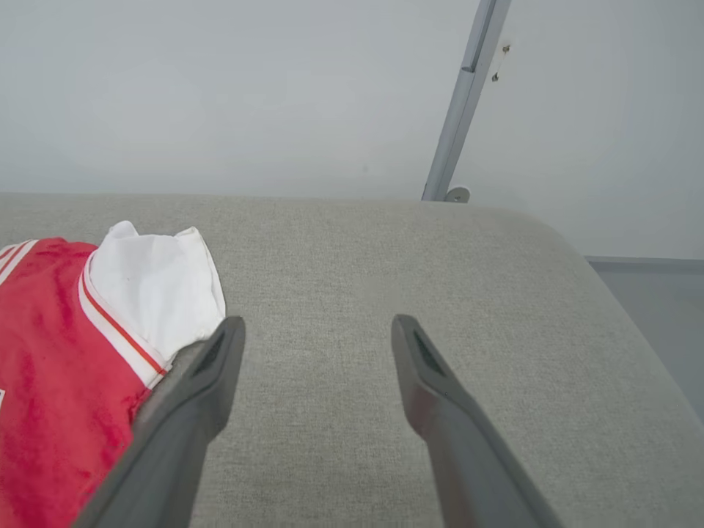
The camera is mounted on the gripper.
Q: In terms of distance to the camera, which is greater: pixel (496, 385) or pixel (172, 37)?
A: pixel (172, 37)
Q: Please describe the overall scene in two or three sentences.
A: The two dark jaws of a gripper extend over a broad grey surface with a woven-looking texture and a rounded corner. A red and white fabric item with striped trim lies at the left, partly outside the frame. Behind the surface is a plain pale background with a grey strip running up it at a slant.
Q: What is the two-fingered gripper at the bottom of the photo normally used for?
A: It is normally used for grasping and holding objects so that they can be moved.
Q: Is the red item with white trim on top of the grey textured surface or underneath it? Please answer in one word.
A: Top
